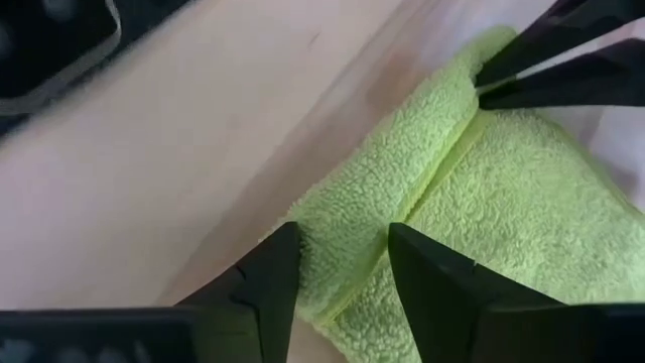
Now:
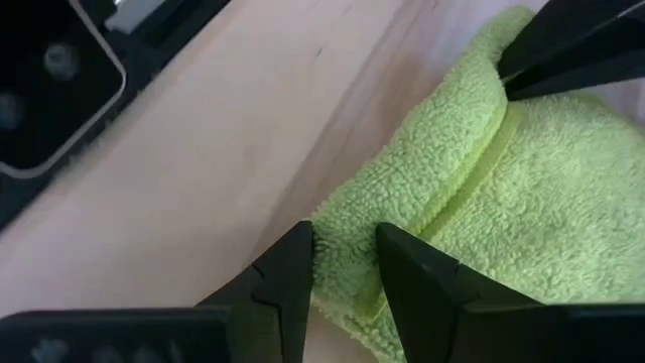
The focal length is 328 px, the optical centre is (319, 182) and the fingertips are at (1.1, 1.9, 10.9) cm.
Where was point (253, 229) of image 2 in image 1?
[213, 218]
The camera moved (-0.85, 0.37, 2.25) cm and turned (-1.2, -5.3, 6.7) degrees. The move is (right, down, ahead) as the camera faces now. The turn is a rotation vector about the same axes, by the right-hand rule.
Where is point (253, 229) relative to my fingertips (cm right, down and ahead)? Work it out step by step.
Same point in image 1: (213, 218)
Lens distortion: small
Corrected for the turn = (213, 218) rotated by (1.2, 5.3, -6.7) degrees = (250, 220)
Parallax in y = 220 − 229 = -9 px, too small to triangulate
Depth by eye ≈ 9.3 cm
Right of the camera = (x − centre x) × depth / focal length = (253 − 319) × 9.3 / 328 = -1.9 cm
Down from the camera = (y − centre y) × depth / focal length = (229 − 182) × 9.3 / 328 = 1.3 cm
From the fingertips = (right, down, depth) − fingertips = (-1.9, 1.3, 9.3) − (1.1, 1.9, 10.9) = (-3.0, -0.6, -1.6) cm
Between the fingers? maybe
